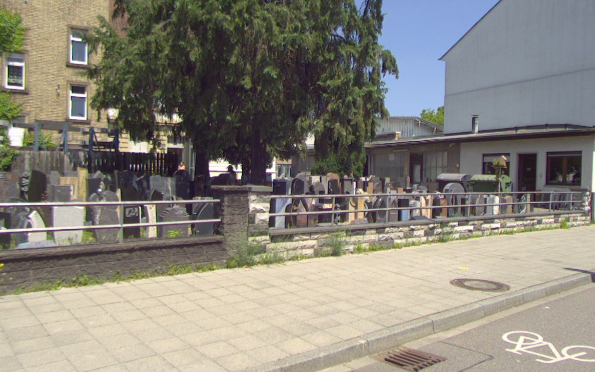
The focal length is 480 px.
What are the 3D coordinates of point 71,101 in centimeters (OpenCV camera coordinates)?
(-1381, -496, 2929)

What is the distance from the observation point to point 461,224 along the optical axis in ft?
35.8

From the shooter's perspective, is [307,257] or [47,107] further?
[47,107]

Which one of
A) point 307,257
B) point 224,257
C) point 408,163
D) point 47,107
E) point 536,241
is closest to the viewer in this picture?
point 224,257

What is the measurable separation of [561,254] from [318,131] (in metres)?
5.67

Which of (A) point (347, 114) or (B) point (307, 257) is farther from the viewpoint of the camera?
(A) point (347, 114)

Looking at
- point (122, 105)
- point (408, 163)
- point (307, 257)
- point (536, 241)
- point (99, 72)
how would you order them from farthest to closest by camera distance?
point (408, 163) → point (99, 72) → point (122, 105) → point (536, 241) → point (307, 257)

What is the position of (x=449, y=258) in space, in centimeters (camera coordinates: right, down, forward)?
(264, 121, 848)

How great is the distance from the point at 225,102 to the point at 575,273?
32.5ft

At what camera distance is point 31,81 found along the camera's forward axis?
2643 cm

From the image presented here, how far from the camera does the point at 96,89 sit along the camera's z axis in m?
16.2

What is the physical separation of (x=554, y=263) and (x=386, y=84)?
21.7 feet

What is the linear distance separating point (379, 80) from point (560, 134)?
13660 mm

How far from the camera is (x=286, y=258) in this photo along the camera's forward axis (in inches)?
301

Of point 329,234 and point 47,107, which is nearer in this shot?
point 329,234

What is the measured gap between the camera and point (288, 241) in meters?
7.73

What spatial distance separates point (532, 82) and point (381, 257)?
1008 inches

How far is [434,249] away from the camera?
9.30 metres

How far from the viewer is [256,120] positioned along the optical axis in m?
12.4

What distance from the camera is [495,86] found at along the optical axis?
104 feet

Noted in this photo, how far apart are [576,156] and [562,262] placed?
69.9 feet

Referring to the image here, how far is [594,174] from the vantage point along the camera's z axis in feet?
69.4

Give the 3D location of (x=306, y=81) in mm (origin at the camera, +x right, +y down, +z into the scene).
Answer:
(237, -2745, 13191)
